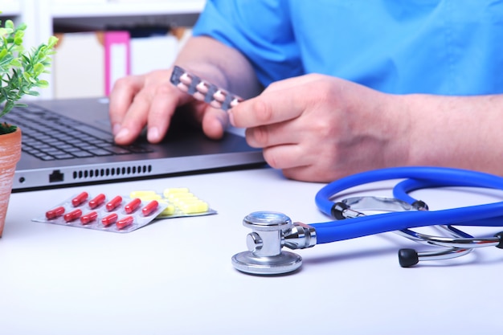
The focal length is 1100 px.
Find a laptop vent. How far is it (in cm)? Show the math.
Pixel: (112, 172)
Endpoints: (73, 175), (151, 169)
Size in the image = √((151 - 73)² + (175 - 169)²) = 78 px
Physical size ≈ 6.6 cm
Distance = focal length · physical size / size in the image = 1100 · 6.6 / 78 = 93.1 cm
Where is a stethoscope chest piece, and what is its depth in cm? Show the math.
Pixel: (266, 246)
Endpoints: (266, 274), (267, 211)
Size in the image = √((267 - 266)² + (274 - 211)²) = 63 px
Physical size ≈ 4.1 cm
Distance = focal length · physical size / size in the image = 1100 · 4.1 / 63 = 71.6 cm
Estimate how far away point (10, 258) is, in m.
0.739
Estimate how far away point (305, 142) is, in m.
0.932
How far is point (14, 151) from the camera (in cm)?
74.5
